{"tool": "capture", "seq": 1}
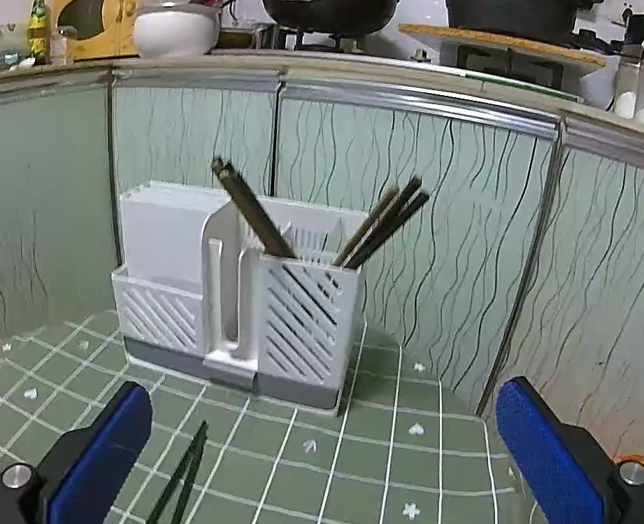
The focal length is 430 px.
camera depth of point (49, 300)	84.1 cm
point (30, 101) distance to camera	66.4 cm
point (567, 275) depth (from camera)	56.2 cm
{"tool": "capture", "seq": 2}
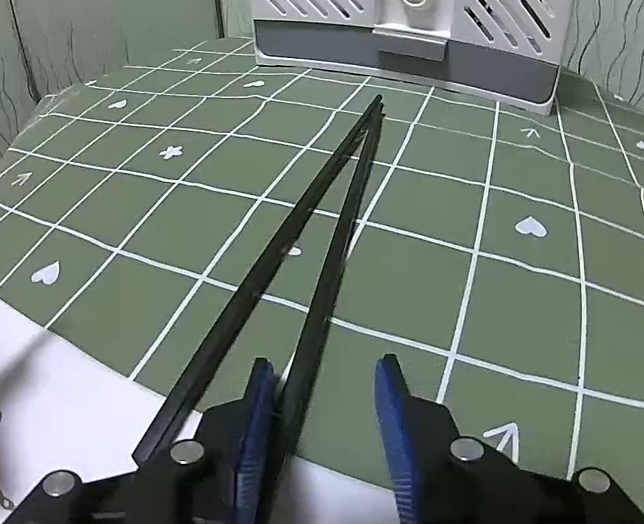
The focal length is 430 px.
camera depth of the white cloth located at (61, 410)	12.0 cm
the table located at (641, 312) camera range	14.2 cm
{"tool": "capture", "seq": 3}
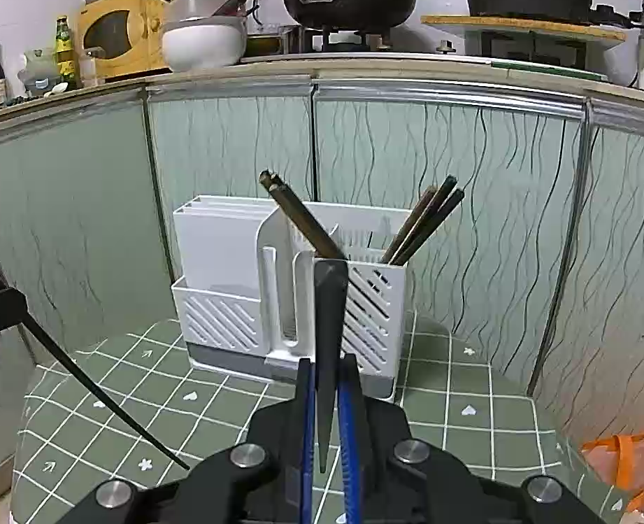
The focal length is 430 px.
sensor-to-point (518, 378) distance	71.9 cm
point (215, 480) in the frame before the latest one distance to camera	7.3 cm
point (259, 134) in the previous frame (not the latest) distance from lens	23.7 cm
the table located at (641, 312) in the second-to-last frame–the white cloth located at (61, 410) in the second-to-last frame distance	22.4 cm
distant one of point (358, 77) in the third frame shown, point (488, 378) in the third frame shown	point (358, 77) in the third frame shown
